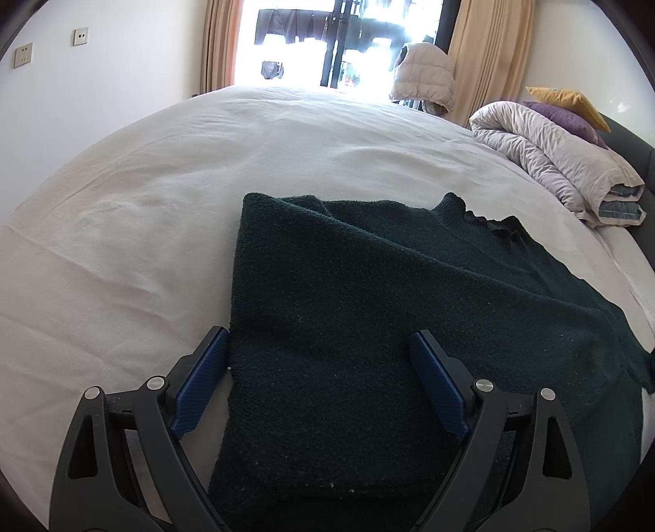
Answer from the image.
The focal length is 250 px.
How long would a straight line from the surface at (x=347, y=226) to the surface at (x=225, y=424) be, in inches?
4.7 in.

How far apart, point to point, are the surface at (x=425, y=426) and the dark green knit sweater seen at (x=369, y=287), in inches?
2.9 in.

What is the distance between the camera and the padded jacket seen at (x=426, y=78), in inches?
70.0 in.

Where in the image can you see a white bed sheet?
(x=143, y=213)

